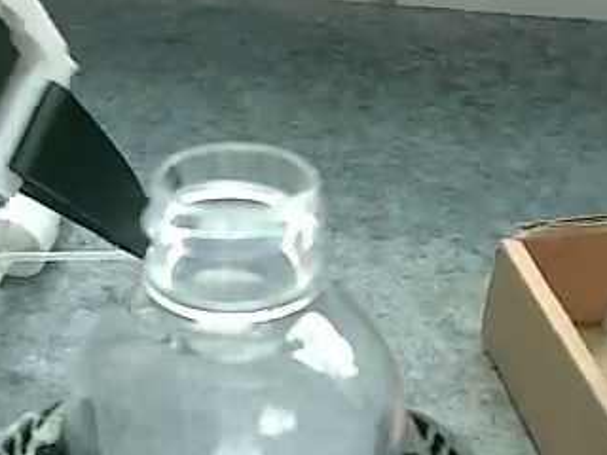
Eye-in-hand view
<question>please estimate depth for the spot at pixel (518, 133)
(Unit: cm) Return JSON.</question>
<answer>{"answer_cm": 36.0}</answer>
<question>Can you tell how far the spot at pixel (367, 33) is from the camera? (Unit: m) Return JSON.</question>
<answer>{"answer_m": 0.417}</answer>
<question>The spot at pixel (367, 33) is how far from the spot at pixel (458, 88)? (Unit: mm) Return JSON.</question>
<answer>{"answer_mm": 59}</answer>
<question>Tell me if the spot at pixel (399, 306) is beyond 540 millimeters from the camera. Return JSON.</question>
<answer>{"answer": false}</answer>
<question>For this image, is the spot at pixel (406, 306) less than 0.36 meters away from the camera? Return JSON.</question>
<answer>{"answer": true}</answer>
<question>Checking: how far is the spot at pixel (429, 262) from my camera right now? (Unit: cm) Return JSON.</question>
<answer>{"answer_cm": 29.9}</answer>
